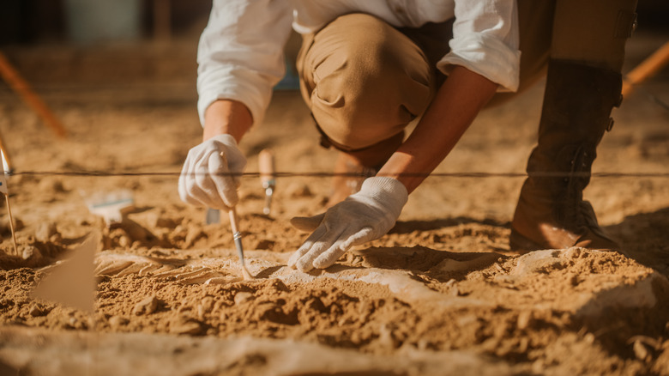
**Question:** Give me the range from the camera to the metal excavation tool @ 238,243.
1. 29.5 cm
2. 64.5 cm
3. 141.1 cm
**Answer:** 3. 141.1 cm

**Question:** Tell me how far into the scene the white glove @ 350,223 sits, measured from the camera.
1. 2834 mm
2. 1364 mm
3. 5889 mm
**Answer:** 2. 1364 mm

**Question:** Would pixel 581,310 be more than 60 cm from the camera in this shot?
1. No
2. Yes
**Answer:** 2. Yes

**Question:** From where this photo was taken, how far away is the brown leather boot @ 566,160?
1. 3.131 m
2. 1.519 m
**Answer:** 2. 1.519 m

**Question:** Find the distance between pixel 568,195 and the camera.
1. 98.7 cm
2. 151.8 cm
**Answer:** 2. 151.8 cm

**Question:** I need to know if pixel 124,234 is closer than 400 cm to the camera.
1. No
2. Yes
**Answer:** 2. Yes

